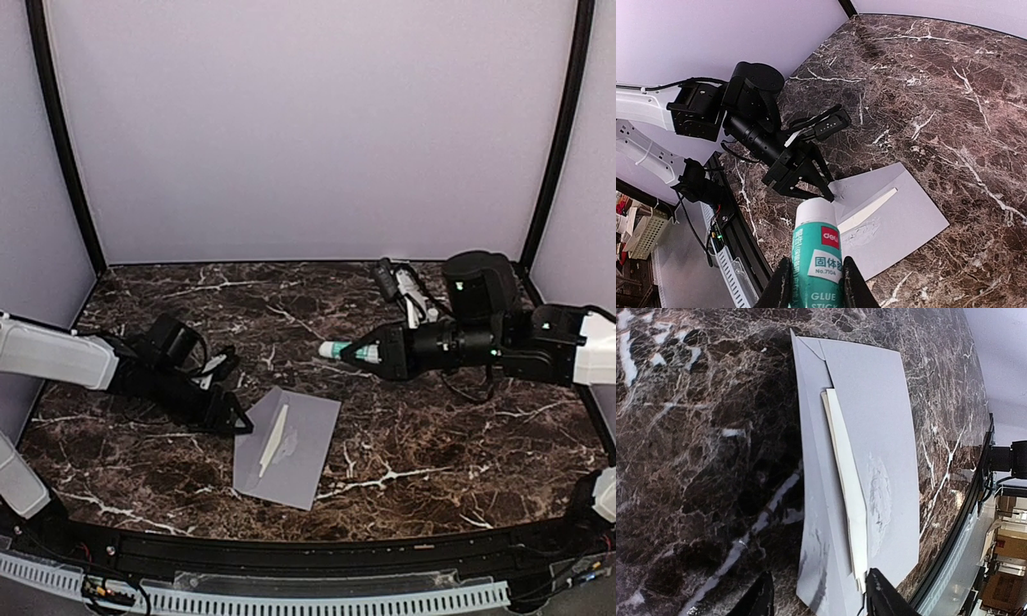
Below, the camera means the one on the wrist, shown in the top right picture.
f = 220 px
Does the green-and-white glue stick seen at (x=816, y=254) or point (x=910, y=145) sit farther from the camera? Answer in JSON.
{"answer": "point (x=910, y=145)"}

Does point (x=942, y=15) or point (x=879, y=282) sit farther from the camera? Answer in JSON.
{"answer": "point (x=942, y=15)"}

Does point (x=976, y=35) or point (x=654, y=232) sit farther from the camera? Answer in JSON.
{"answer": "point (x=654, y=232)"}

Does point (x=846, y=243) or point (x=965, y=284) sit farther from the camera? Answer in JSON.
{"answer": "point (x=846, y=243)"}

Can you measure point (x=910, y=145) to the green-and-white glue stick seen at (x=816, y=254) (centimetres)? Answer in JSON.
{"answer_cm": 31.0}

